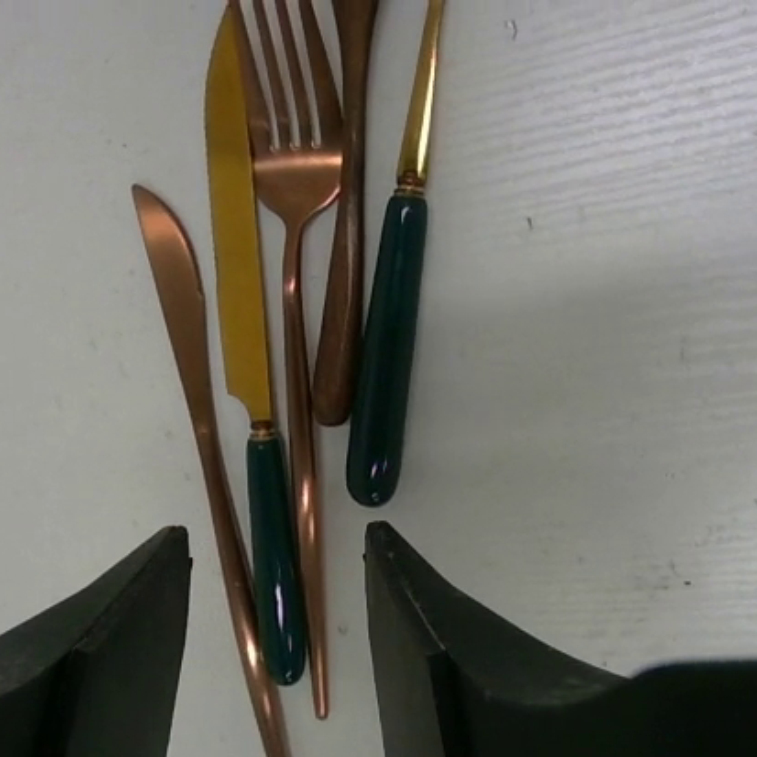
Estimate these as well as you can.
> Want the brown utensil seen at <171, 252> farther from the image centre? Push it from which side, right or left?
right
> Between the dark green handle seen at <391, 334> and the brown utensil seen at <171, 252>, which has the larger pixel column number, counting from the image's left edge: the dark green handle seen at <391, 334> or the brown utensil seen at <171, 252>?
the dark green handle
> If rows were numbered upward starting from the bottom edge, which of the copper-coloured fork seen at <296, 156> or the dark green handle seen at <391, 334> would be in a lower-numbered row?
the dark green handle
